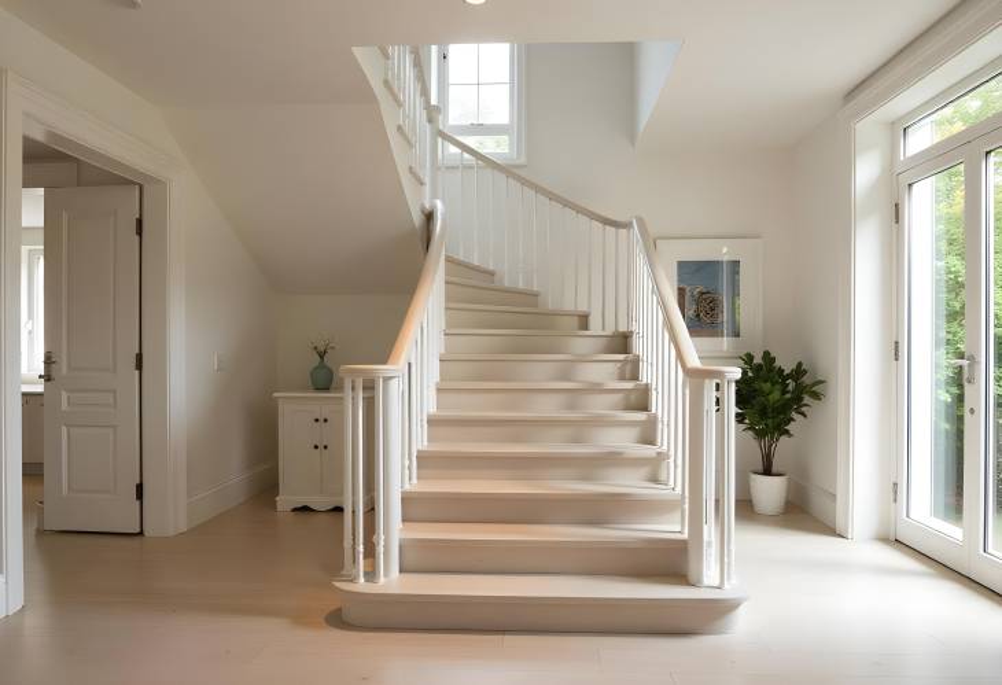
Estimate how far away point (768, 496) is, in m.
4.859
